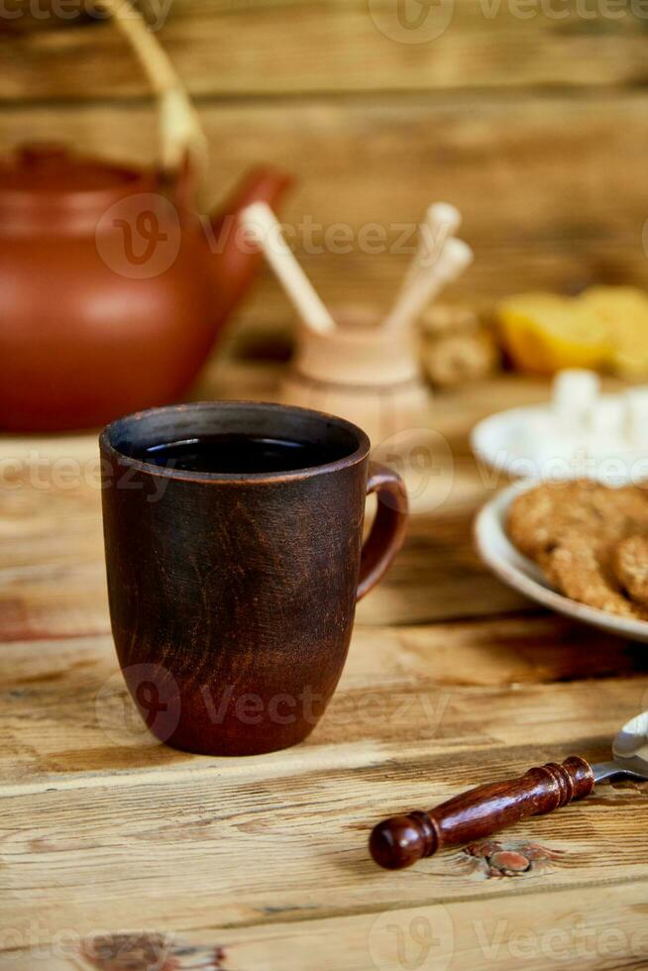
The mug rim appears at a camera distance of 20.5 inches.
In real life, the mug rim is about 3.3 inches long.
The range from the camera to the brown ceramic mug is 20.7 inches.
